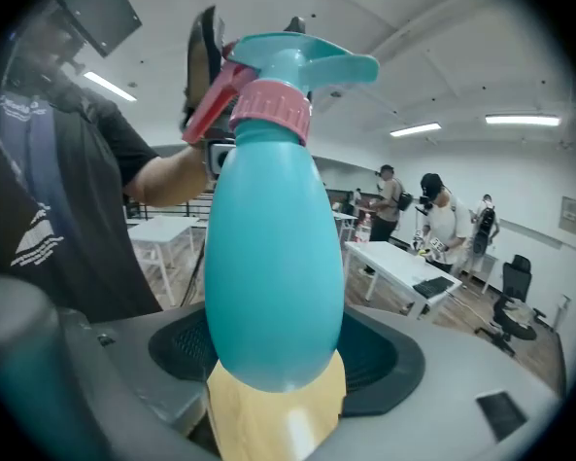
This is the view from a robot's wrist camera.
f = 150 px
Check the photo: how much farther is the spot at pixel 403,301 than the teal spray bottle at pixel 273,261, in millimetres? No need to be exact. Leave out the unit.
1637
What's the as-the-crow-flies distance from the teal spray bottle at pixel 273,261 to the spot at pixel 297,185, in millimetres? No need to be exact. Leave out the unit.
51
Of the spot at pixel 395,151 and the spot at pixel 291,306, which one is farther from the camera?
spot at pixel 395,151
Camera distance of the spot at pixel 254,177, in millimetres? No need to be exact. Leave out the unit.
80
